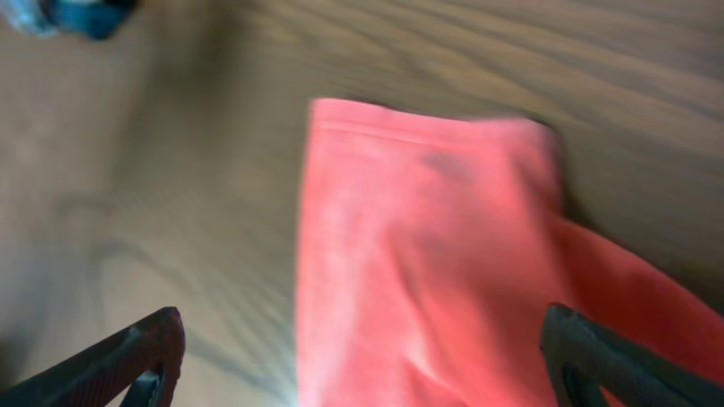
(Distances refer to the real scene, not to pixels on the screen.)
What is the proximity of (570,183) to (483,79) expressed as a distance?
66 mm

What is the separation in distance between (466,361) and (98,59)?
1.546ft

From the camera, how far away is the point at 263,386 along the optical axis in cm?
19.1

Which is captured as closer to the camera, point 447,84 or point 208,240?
point 447,84

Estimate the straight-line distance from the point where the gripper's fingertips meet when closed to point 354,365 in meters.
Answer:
0.09

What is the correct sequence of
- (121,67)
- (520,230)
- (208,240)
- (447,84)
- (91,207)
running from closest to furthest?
(520,230)
(447,84)
(208,240)
(91,207)
(121,67)

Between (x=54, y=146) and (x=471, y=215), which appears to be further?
(x=54, y=146)

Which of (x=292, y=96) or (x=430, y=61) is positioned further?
(x=292, y=96)

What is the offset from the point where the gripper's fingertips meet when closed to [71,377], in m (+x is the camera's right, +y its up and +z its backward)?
(-0.047, 0.006, 0.035)

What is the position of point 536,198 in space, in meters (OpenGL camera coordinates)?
(0.074, 0.001, -0.153)

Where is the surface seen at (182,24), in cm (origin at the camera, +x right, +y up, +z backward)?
(-16.2, 16.4, -33.6)

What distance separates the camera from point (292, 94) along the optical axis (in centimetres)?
24.1

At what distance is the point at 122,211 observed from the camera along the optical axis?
29.8 cm

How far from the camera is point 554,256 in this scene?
14.4cm

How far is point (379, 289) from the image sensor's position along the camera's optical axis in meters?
0.17

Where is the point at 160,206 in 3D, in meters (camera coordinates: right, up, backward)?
(-0.150, -0.003, -0.276)

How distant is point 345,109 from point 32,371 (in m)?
0.33

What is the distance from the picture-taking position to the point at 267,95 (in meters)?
0.25

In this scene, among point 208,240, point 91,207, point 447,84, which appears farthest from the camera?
point 91,207

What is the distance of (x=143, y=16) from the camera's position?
378 mm

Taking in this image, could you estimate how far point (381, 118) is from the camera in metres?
0.20

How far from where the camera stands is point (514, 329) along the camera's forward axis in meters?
0.14

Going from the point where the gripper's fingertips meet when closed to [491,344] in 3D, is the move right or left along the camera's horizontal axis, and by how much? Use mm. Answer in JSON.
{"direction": "right", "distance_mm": 52}

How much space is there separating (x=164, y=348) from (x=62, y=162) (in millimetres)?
393

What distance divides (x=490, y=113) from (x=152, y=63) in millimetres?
319

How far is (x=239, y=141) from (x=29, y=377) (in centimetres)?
26.2

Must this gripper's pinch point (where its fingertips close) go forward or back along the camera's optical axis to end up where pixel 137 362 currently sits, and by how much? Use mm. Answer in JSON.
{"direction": "back", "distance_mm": 20}
